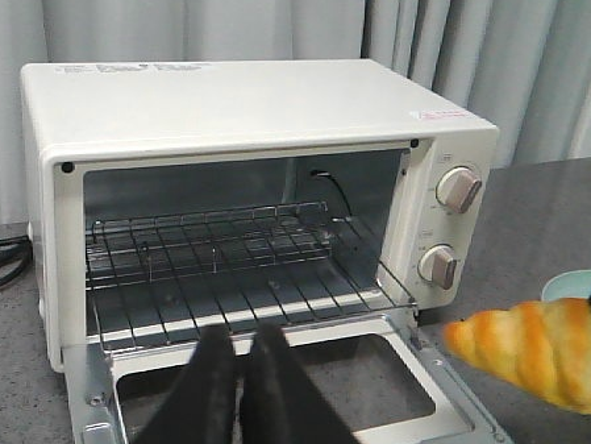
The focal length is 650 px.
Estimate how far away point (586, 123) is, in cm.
102.7
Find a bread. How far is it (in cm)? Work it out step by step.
Pixel: (549, 348)
Edges: (544, 399), (583, 300)
Apparent size = sqrt((583 - 544)^2 + (399 - 300)^2) = 106 px
Real size: about 5.7 cm
Depth = focal length * real size / apparent size = 650 * 5.7 / 106 = 35.0 cm
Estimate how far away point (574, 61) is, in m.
0.99
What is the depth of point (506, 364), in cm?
36.2
